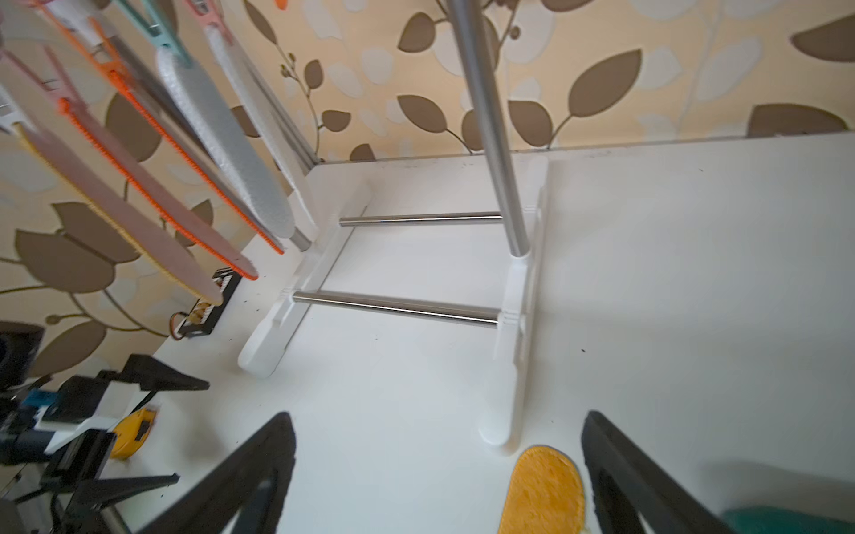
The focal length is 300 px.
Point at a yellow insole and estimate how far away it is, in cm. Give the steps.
Position in the image: (544, 503)
Opposite edges: (508, 489), (583, 489)
Size in pixels = 583 - 508 = 75 px
Real size ≈ 6.2 cm
Distance = focal length · real size / size in pixels = 300 · 6.2 / 75 = 24.8 cm
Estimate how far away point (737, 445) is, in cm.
23.8
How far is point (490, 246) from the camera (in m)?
0.449
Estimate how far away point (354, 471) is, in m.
0.333
